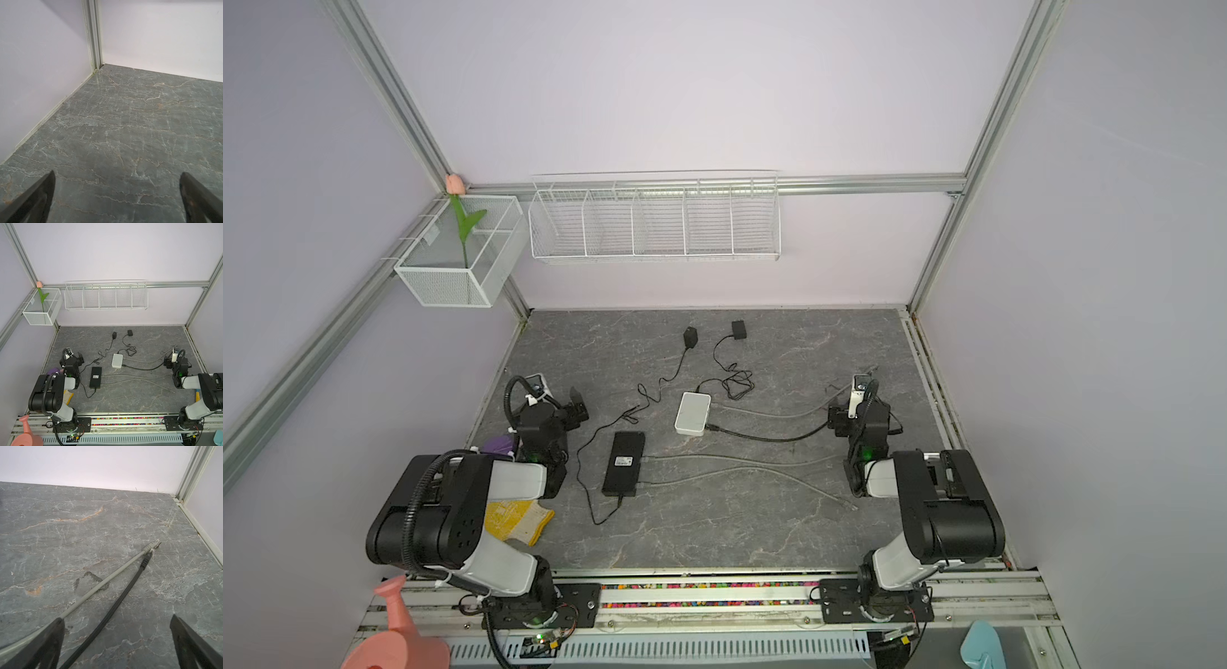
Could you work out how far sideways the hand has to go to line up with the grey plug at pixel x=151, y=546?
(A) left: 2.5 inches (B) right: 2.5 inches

B

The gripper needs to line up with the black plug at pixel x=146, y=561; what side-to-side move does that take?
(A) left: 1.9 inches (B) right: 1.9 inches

B

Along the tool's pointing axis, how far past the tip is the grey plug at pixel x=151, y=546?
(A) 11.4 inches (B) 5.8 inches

B

